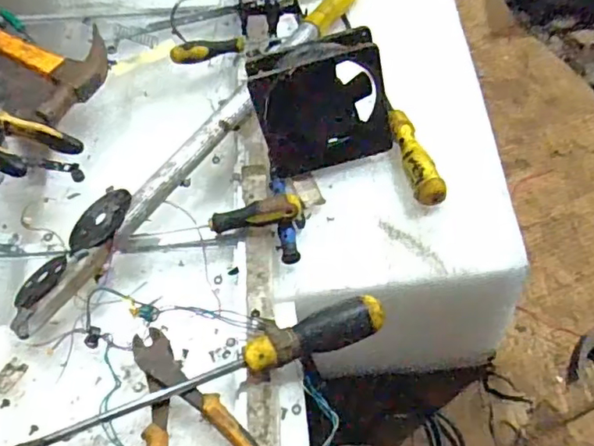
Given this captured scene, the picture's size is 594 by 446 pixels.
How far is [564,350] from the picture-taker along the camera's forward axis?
749 millimetres

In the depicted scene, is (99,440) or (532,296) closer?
(99,440)

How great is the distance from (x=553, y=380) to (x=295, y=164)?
0.447 m

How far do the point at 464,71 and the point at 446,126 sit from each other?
75 mm

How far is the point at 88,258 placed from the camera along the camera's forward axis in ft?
1.575

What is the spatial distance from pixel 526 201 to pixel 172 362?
0.646 m

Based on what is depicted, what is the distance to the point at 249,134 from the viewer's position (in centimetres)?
59.8

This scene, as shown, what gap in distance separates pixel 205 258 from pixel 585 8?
1.050 metres

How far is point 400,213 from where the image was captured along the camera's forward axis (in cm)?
53.6

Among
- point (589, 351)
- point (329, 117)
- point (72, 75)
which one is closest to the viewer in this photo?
point (329, 117)

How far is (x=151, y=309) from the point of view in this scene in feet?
1.584

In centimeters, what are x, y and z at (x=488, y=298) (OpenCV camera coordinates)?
(23.7, 9.4, 71.0)

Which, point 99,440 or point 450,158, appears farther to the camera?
point 450,158

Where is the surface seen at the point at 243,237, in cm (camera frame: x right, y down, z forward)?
(-5.1, 1.3, 53.3)

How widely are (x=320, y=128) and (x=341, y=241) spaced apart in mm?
114

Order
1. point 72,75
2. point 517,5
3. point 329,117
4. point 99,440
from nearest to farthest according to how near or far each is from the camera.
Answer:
point 99,440
point 329,117
point 72,75
point 517,5

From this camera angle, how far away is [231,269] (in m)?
0.512

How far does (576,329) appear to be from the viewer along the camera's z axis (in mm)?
760

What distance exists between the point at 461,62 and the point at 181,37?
326mm

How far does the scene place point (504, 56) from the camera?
1.106 meters

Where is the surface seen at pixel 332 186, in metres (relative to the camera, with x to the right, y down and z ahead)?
(0.036, -0.037, 0.567)

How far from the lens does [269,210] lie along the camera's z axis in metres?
0.515
